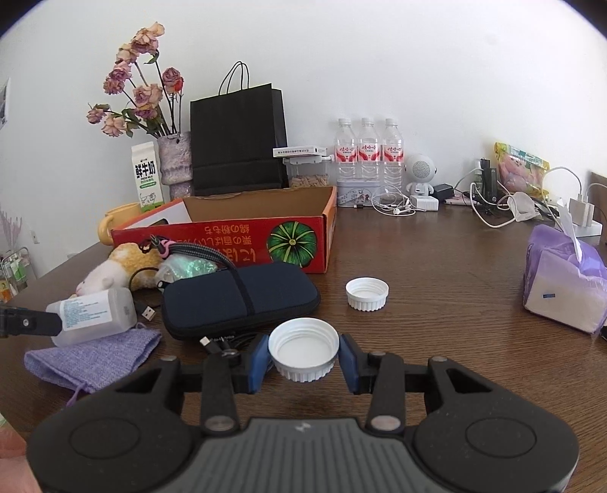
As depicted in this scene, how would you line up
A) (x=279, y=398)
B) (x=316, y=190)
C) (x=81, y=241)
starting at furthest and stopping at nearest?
(x=81, y=241) > (x=316, y=190) > (x=279, y=398)

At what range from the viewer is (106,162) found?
851 mm

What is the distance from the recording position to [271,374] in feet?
0.641

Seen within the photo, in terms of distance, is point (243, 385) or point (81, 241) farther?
point (81, 241)

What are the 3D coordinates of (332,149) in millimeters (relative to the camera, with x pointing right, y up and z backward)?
(78, 348, -737)

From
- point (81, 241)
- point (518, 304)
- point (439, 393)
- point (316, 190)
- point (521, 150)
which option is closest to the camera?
point (439, 393)

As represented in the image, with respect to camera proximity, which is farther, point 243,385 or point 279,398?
point 279,398

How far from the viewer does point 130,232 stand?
0.350 m

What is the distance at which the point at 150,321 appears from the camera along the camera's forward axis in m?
0.260

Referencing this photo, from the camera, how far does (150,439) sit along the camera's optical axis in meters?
0.045

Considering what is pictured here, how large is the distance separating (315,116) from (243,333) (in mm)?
681

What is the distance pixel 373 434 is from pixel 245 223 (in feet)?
0.963

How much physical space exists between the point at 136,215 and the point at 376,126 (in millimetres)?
649

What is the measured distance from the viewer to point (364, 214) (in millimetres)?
585

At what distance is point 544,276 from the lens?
0.199 m

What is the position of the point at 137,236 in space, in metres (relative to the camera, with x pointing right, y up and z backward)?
(-0.237, 0.053, -0.350)

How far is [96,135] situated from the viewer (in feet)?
2.651

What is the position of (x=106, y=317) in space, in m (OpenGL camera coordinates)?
(-0.173, -0.038, -0.201)

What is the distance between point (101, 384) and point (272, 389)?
5.22 inches

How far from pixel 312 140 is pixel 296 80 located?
0.189 metres

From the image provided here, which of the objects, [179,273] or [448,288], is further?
[448,288]

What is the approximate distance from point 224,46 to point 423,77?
0.599 metres

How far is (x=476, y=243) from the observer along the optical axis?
1.333ft
